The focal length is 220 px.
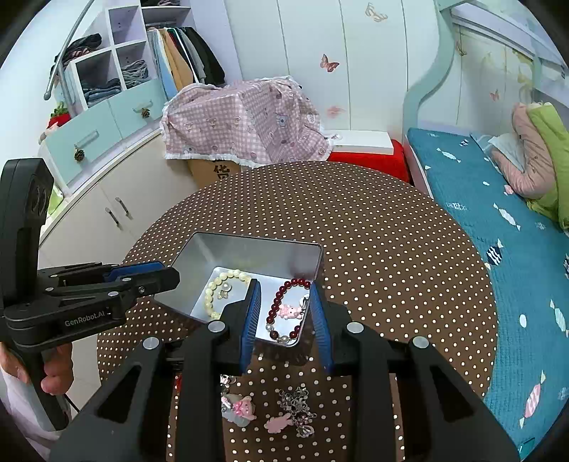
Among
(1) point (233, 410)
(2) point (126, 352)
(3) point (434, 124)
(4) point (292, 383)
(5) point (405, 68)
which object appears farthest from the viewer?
(3) point (434, 124)

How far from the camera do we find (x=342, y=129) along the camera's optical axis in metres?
1.394

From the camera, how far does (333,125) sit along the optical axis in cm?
139.5

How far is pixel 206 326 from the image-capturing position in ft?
0.247

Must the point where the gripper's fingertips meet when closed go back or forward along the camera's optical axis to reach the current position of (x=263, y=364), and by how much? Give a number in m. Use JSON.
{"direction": "forward", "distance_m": 0.051}

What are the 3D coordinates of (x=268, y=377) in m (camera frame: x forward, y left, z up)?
(0.169, 0.015, -0.134)

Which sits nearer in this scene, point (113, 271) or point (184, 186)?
point (113, 271)

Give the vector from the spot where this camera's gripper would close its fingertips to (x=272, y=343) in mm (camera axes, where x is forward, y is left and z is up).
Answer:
(2, 8, -37)

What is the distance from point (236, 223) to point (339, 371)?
0.297 metres

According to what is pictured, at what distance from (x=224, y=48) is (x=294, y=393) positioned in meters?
1.733

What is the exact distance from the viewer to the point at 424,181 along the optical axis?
0.841 meters

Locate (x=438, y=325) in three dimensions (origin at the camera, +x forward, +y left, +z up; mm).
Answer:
(167, -156, -95)

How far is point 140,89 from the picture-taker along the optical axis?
0.774 m

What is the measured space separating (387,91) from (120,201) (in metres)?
1.620

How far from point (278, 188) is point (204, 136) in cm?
75.9

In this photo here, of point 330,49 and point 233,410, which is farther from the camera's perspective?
point 330,49

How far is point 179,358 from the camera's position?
6.3 cm

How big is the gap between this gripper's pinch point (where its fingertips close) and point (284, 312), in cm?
9.5

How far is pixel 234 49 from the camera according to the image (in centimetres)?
108.6

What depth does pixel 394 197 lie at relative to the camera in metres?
0.319

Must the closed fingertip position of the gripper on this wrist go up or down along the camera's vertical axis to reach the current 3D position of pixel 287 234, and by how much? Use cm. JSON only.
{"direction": "up", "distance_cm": 3.2}

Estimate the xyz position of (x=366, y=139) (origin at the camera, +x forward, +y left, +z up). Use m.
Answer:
(1.223, -0.513, 0.575)

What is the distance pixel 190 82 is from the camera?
0.971 meters

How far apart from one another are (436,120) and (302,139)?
953 mm

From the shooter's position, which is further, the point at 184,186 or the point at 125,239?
the point at 184,186

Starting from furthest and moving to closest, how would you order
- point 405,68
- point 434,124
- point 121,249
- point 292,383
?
1. point 434,124
2. point 405,68
3. point 121,249
4. point 292,383

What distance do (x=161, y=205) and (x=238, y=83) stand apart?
911 mm
